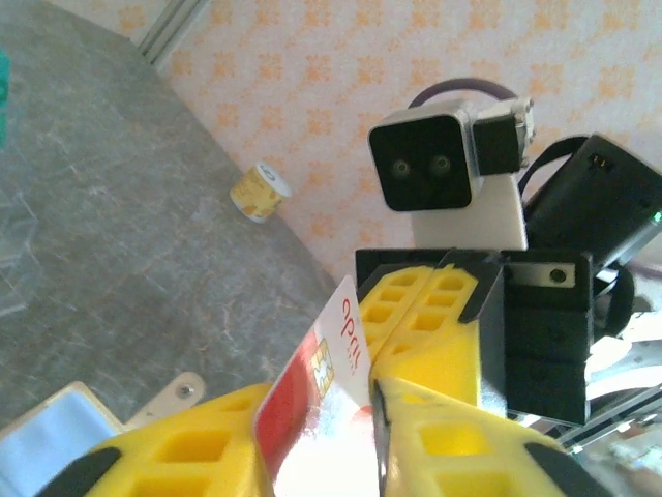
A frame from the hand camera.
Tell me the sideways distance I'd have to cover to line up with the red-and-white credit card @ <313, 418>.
Left by 0.4 cm
